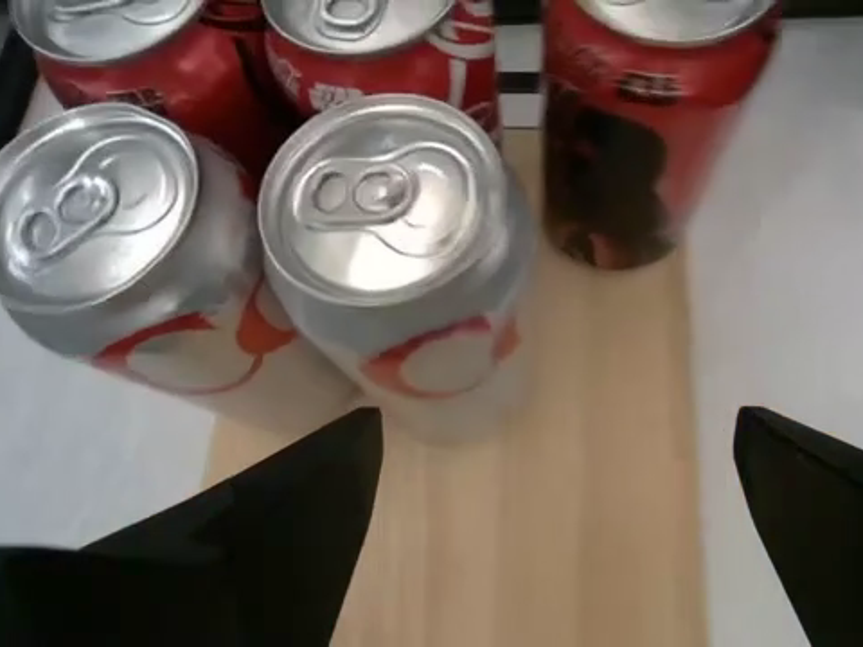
Determine if the end effector, advanced 6 centimetres along its pointing direction, would still be short of the plank seen at (603,380). True or false?
Answer: True.
Tell me the sideways offset of the plank seen at (603,380) relative to the end effector. Reply in plain English.
Answer: From here, 3.1 centimetres to the right.
